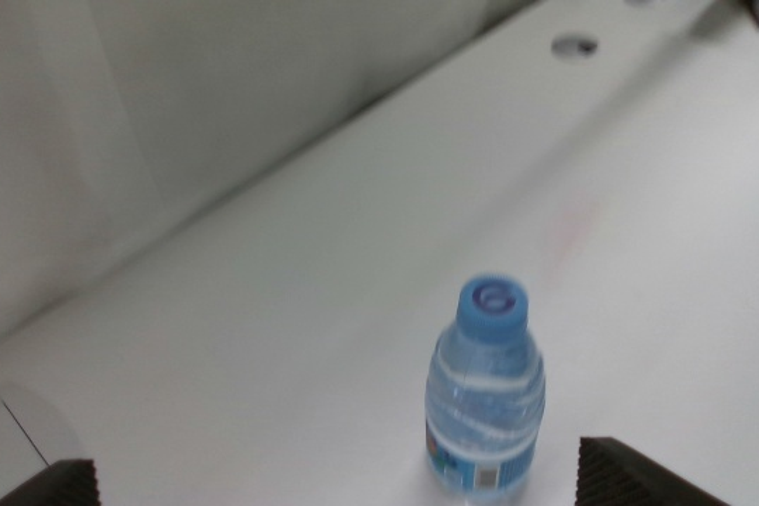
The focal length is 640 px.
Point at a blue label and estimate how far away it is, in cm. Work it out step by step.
Pixel: (481, 477)
Edges: (430, 455), (526, 470)
Size in the image = √((526 − 430)² + (470 − 455)²) = 97 px
True size ≈ 5.3 cm
Depth = focal length × true size / size in the image = 640 × 5.3 / 97 = 35.0 cm
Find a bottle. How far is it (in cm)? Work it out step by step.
Pixel: (488, 377)
Edges: (426, 387), (544, 387)
Size in the image = 544 − 426 = 118 px
True size ≈ 6.1 cm
Depth = focal length × true size / size in the image = 640 × 6.1 / 118 = 33.1 cm
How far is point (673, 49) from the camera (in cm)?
64.3
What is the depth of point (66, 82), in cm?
39.6
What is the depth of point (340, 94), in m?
0.62
